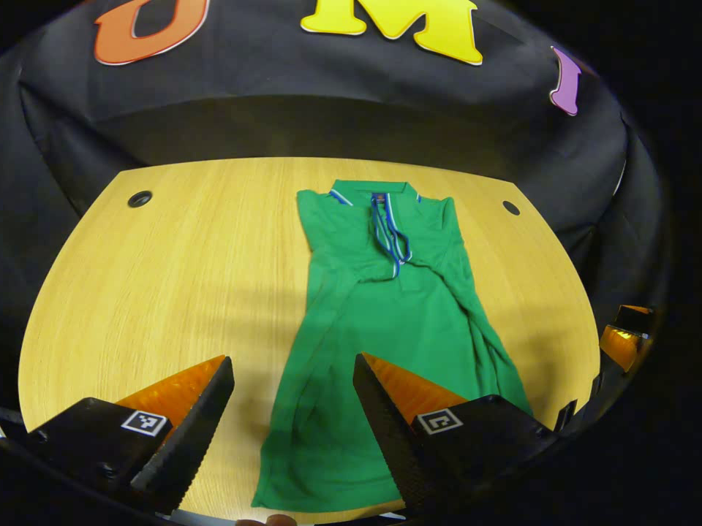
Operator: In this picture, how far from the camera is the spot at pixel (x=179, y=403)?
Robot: 6.2 cm
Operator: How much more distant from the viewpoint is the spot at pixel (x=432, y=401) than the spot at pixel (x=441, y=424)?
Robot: 2.4 cm
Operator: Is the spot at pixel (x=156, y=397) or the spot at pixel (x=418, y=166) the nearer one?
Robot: The spot at pixel (x=156, y=397)
